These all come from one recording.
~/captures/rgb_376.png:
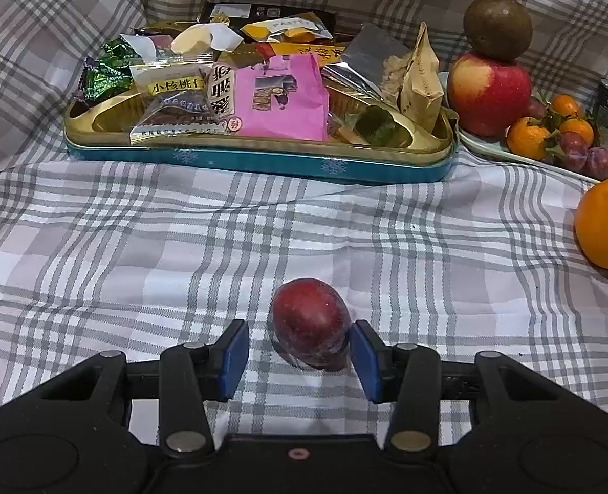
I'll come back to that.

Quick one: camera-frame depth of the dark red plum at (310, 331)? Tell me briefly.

Somewhere near 16.2 centimetres.

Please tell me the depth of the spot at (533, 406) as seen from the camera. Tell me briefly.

It's about 6.4 centimetres away.

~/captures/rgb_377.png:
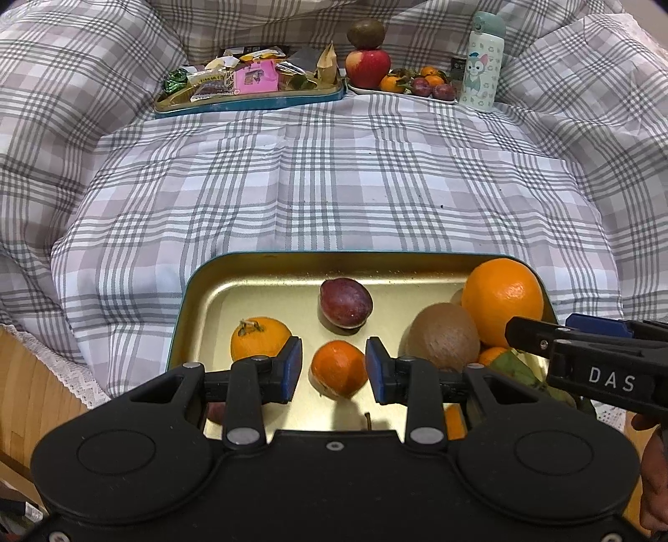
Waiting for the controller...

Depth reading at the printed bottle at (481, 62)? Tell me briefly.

Estimated at 39.5 centimetres.

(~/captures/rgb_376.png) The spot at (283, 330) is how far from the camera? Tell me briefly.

Its depth is about 16.9 centimetres.

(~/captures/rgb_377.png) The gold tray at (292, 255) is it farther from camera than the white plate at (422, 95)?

No

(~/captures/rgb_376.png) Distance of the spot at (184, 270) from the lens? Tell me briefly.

I'd say 20.2 centimetres.

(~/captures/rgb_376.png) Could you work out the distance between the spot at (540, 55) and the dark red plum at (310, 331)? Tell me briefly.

Looks like 39.0 centimetres.

